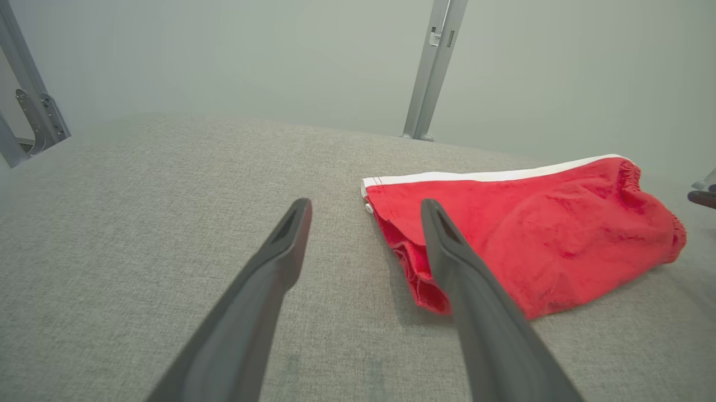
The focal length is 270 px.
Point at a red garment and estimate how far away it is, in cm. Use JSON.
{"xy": [563, 225], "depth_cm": 23.7}
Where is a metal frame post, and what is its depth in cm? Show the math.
Location: (423, 96)
Opposite edges: (419, 64), (446, 71)
Apparent size = √((446 − 419)² + (71 − 64)²) = 28 px
Actual size ≈ 6.8 cm
Depth = focal length × actual size / apparent size = 270 × 6.8 / 28 = 65.6 cm
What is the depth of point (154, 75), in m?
0.676
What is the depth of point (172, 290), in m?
0.177
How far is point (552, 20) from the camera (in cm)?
59.0
